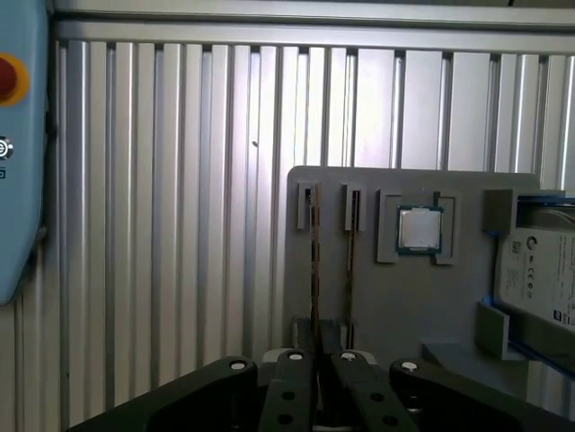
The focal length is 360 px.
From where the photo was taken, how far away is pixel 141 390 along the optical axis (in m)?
0.304

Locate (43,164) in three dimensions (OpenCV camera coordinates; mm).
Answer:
(-186, -43, 268)

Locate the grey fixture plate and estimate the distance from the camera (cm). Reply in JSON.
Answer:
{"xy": [377, 289], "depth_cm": 29.3}

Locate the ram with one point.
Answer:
(315, 261)

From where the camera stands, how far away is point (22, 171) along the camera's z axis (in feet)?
0.852

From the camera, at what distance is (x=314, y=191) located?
0.901 feet

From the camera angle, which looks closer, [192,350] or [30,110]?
[30,110]

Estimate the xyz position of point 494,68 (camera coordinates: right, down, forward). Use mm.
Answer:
(171, -125, 291)

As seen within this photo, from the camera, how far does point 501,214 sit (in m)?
0.263

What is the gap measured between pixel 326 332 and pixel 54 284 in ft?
0.874

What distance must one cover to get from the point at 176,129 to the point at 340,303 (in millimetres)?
198

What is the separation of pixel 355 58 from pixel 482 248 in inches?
7.43

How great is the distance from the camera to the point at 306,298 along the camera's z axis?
0.970 ft

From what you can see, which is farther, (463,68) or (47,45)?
(463,68)

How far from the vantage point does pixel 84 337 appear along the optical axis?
30.4 cm

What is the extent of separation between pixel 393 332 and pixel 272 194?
0.501ft

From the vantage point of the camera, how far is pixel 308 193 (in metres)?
0.283

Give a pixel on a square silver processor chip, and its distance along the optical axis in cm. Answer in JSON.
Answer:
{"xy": [419, 229], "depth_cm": 27.9}

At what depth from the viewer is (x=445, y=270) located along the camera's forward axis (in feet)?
0.958

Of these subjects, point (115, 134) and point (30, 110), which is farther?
point (115, 134)
